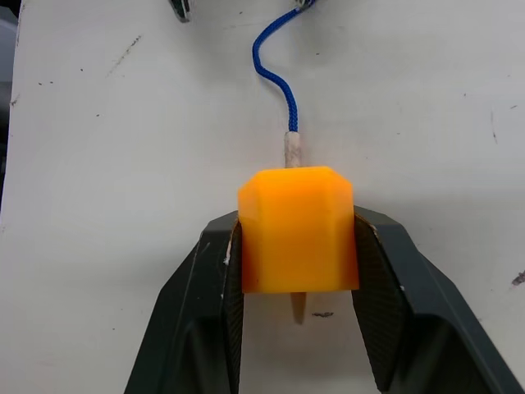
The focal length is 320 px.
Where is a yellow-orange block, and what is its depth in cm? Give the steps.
Location: (296, 211)
Endpoints: (294, 169), (301, 291)
Apparent span = √((301 − 294)² + (291 − 169)²) = 122 px
Physical span ≈ 3.0 cm
Depth = focal length × physical span ÷ apparent span = 320 × 3.0 ÷ 122 = 7.9 cm
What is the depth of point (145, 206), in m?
0.104
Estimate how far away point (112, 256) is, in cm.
10.0
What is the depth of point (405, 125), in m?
0.106
